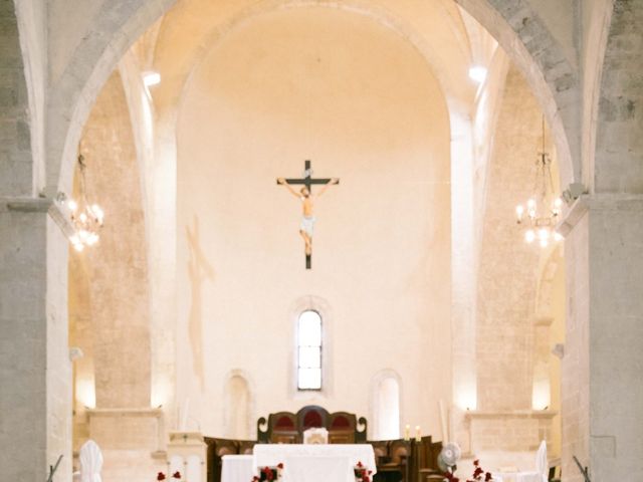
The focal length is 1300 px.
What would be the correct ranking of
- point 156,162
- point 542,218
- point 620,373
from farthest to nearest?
1. point 156,162
2. point 542,218
3. point 620,373

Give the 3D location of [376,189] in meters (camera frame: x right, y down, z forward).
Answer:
(0.96, -0.91, 22.83)

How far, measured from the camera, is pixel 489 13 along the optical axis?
43.4 feet

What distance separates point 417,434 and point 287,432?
8.26ft

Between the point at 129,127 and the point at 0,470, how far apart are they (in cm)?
748

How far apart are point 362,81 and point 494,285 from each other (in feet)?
15.5

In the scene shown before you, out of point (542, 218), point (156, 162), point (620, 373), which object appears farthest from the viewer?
point (156, 162)

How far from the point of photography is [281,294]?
22.9 meters

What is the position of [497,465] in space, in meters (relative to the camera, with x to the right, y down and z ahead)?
(2.67, 3.40, 19.67)

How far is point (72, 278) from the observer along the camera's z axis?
21.0 metres

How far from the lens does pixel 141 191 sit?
1905 cm

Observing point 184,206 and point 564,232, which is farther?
point 184,206

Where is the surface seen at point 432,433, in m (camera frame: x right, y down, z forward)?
(1.82, 3.16, 21.31)

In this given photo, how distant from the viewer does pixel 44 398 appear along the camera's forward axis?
11.8m

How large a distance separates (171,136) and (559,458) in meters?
7.91

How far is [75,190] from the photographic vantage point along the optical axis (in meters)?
20.3

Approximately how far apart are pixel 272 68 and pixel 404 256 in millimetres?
3971

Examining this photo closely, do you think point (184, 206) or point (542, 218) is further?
point (184, 206)

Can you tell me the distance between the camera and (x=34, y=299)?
471 inches

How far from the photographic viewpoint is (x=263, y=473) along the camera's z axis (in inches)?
520

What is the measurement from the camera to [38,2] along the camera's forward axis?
12523 mm

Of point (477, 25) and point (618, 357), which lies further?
point (477, 25)

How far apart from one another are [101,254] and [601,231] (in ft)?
31.4
